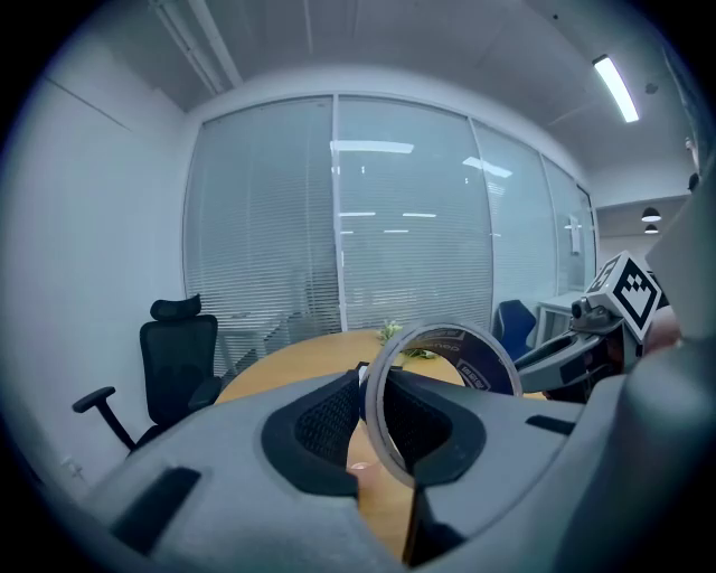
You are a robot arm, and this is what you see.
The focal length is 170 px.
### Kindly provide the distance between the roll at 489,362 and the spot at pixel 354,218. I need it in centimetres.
I'd say 91.7cm.

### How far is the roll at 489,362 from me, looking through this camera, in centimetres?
The roll at 489,362 sits about 10.2cm away.

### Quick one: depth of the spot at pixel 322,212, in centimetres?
That's 88.5cm.

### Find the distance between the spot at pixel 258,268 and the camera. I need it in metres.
It's 0.873m away.

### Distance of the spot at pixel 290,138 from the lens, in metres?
Roughly 0.801m from the viewpoint.

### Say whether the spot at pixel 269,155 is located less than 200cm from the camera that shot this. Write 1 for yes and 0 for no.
1

